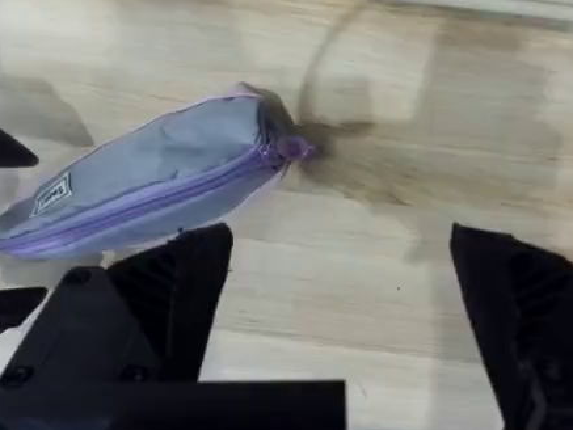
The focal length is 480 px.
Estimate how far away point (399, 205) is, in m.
0.390
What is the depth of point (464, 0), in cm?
33.7
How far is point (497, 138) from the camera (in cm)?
37.1
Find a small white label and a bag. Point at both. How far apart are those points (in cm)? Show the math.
Small white label: at (58, 192), depth ≈ 34.3 cm
Bag: at (156, 185), depth ≈ 31.5 cm
Difference across the image ≈ 8.1 cm
Depth difference = 34.3 − 31.5 = 2.8 cm
Straight-line distance = √(difference across the image² + depth difference²) = √(8.1² + 2.8²) = 8.6 cm
